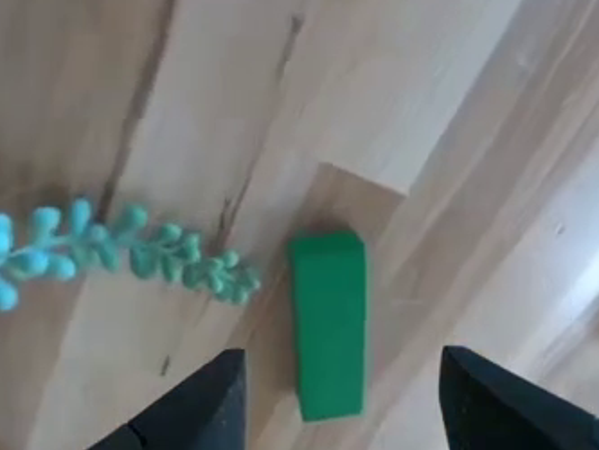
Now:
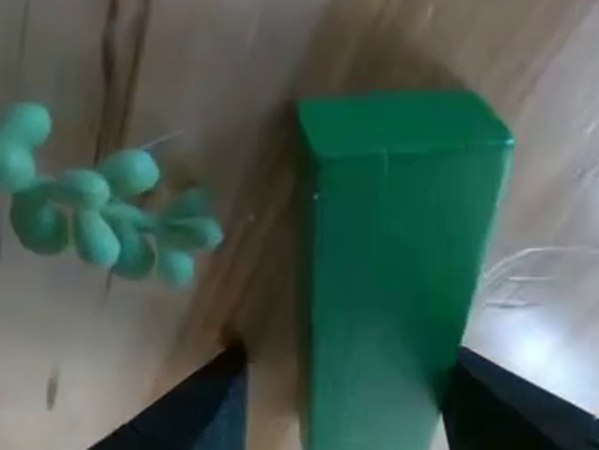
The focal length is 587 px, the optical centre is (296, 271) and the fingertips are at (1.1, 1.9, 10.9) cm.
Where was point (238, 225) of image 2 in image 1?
[266, 283]
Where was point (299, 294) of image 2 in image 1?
[291, 313]
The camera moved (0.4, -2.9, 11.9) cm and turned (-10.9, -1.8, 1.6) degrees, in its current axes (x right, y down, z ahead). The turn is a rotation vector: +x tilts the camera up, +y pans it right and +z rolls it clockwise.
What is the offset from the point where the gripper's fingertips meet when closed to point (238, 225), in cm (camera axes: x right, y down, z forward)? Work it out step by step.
Same point in image 1: (266, 283)
Lens distortion: small
Corrected for the turn = (266, 283) rotated by (10.9, 1.8, -1.6) degrees = (283, 171)
Disparity in y = 171 - 225 = -54 px
Pixels from centre = 171 - 271 = -100 px
Depth = (focal length * move down - pixels from centre * move ahead) / disparity = (587 * (-2.9) - (-100) * 11.9) / (-54) = (-1702.3 - (-1190)) / (-54) = -512.3 / (-54) = 9.5 cm
Right of the camera = (x - centre x) * depth / focal length = (238 - 296) * 9.5 / 587 = -0.9 cm
Down from the camera = (y - centre y) * depth / focal length = (225 - 271) * 9.5 / 587 = -0.7 cm
From the fingertips = (right, down, depth) - fingertips = (-0.9, -0.7, 9.5) - (1.1, 1.9, 10.9) = (-2.0, -2.6, -1.4) cm
Would closing now pinch that exact spot? no
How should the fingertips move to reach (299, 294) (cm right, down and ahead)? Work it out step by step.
Same point in image 1: (291, 313)
Lens distortion: small
Corrected for the turn = (291, 313) rotated by (10.9, 1.8, -1.6) degrees = (309, 201)
Disparity in y = 201 - 294 = -93 px
Pixels from centre = 201 - 271 = -70 px
Depth = (focal length * move down - pixels from centre * move ahead) / disparity = (587 * (-2.9) - (-70) * 11.9) / (-93) = (-1702.3 - (-833)) / (-93) = -869.3 / (-93) = 9.3 cm
Right of the camera = (x - centre x) * depth / focal length = (299 - 296) * 9.3 / 587 = 0.0 cm
Down from the camera = (y - centre y) * depth / focal length = (294 - 271) * 9.3 / 587 = 0.4 cm
From the fingertips = (right, down, depth) - fingertips = (0.0, 0.4, 9.3) - (1.1, 1.9, 10.9) = (-1.1, -1.5, -1.6) cm
Would closing now pinch that exact spot? no
